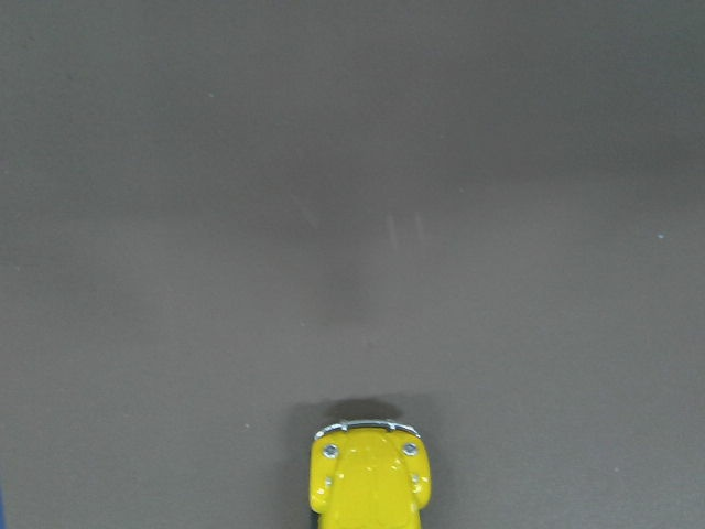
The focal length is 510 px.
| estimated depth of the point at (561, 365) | 23 cm |
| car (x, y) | (370, 478) |
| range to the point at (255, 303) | 21 cm |
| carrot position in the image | no carrot in this image |
